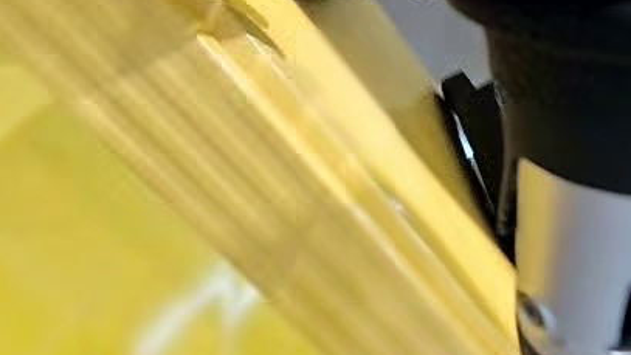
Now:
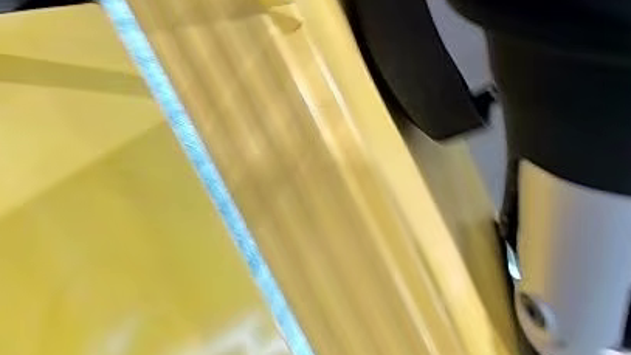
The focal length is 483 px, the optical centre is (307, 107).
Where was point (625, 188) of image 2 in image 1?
on the gripper
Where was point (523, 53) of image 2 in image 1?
on the gripper
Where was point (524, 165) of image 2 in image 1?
on the gripper
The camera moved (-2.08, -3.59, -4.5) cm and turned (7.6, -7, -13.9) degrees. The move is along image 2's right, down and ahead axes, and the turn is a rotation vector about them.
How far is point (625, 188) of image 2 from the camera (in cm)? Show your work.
Same point in image 1: it moves with the camera, so can't triangulate
Estimated depth ≈ 6.2 cm
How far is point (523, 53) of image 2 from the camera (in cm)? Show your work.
Same point in image 1: it moves with the camera, so can't triangulate
Estimated depth ≈ 6.1 cm
